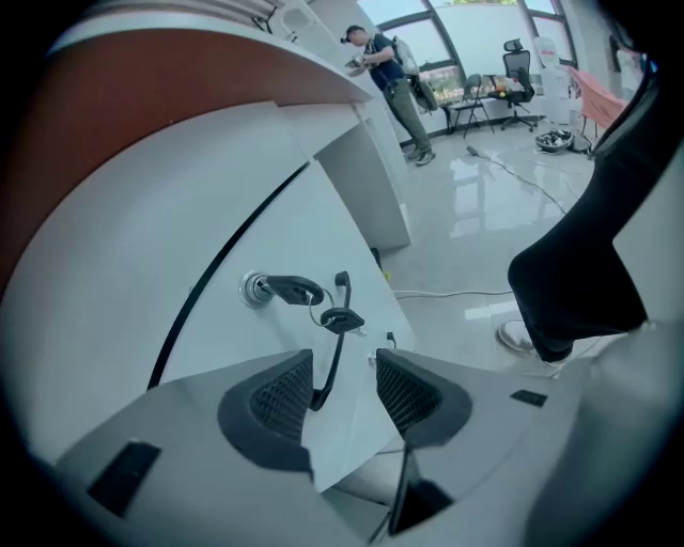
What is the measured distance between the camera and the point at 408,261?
81.1cm

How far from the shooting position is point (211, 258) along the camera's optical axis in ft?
0.219

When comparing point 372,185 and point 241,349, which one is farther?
point 372,185

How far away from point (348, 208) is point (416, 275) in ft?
1.511

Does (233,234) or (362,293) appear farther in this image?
(362,293)

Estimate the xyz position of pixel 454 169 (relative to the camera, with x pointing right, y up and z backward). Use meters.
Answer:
(0.937, 0.874, -1.094)

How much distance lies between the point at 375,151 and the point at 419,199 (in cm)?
69.7

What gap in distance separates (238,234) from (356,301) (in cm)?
14.0

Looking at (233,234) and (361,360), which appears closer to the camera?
(233,234)

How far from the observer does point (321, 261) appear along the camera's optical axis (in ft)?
0.466

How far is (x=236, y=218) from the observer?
0.081 meters

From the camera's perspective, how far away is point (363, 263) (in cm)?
22.9

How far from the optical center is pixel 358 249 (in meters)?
0.221

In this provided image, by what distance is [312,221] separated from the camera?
0.142 meters

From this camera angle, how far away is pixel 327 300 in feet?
0.469

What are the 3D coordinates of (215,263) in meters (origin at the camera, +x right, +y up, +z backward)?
(-0.067, 0.004, -0.070)

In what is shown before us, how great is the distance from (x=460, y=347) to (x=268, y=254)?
0.658 m
